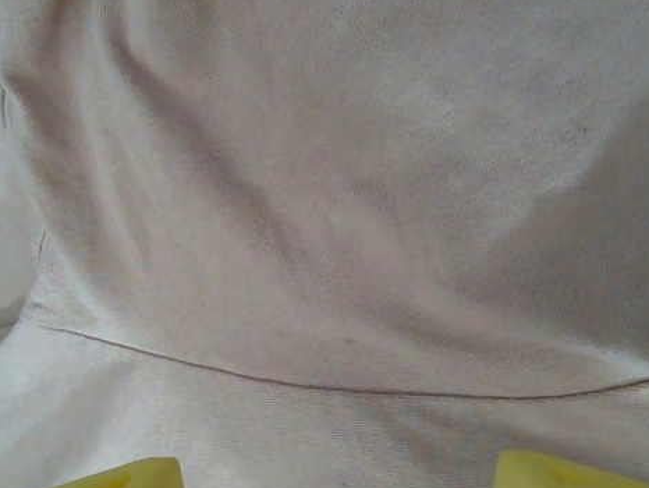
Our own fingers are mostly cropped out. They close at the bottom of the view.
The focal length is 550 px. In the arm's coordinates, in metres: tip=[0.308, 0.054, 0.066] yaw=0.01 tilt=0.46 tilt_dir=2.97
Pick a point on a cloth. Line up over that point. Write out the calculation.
Cloth: at (397, 211)
Going straight down, the gripper lands at: (431, 341)
Gap right in the picture ≈ -0.010 m
Gap up in the picture ≈ 0.033 m
Picture right, in the arm's axes = (cos(yaw), sin(yaw)) = (cos(0.01), sin(0.01)) = (1.000, 0.010)
Picture up, in the arm's axes = (-sin(yaw), cos(yaw)) = (-0.010, 1.000)
Move = gap right * picture right + gap up * picture up = -0.010 * (1.000, 0.010) + 0.033 * (-0.010, 1.000) = (-0.010, 0.033) m
Target = tip + move = (0.308, 0.054) + (-0.010, 0.033) = (0.298, 0.087) m
Length of the move = sqrt((-0.010)^2 + 0.033^2) = 0.034 m
Lined up before moving (within 0.02 m)? 0.034 >= 0.02, so no
